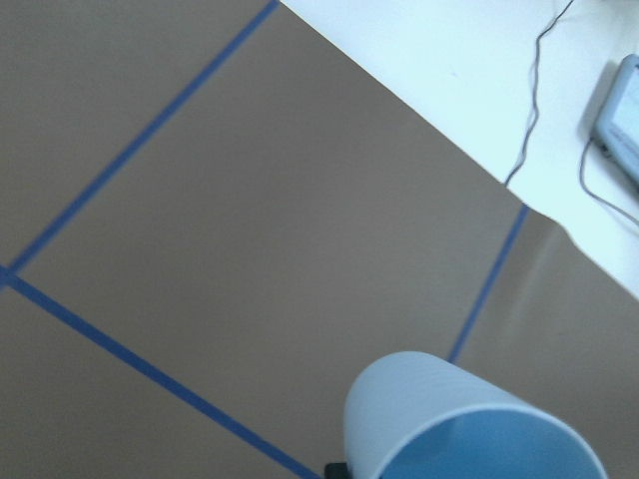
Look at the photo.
Operator: How far into the scene is the spot at (x=571, y=276), counting from the camera?
1: 55.1 cm
2: 238.9 cm
3: 114.7 cm
Robot: 1: 55.1 cm
Operator: Estimate the distance from the camera to the spot at (x=344, y=350).
1: 45.3 cm
2: 13.1 cm
3: 84.3 cm
4: 24.3 cm
Robot: 1: 45.3 cm
Operator: Measure the spot at (x=553, y=297) to the spot at (x=242, y=313), straight line.
1: 25.3 cm
2: 51.0 cm
3: 72.4 cm
4: 35.9 cm
Robot: 4: 35.9 cm
Operator: Looking at this photo, what's the depth of the spot at (x=242, y=313)?
1: 43.1 cm
2: 13.6 cm
3: 20.0 cm
4: 29.3 cm
Robot: 1: 43.1 cm
